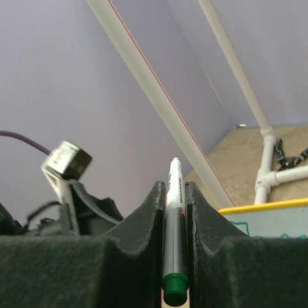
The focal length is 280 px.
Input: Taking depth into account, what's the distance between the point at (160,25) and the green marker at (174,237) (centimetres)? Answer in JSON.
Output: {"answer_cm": 91.3}
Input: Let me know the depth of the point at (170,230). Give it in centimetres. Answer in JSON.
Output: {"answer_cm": 10.6}
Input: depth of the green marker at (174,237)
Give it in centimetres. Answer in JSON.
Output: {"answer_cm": 10.1}
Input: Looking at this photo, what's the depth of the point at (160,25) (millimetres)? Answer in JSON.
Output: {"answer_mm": 899}
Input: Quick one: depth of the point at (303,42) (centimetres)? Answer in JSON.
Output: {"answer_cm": 63.9}
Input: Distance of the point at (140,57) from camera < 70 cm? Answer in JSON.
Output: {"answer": true}
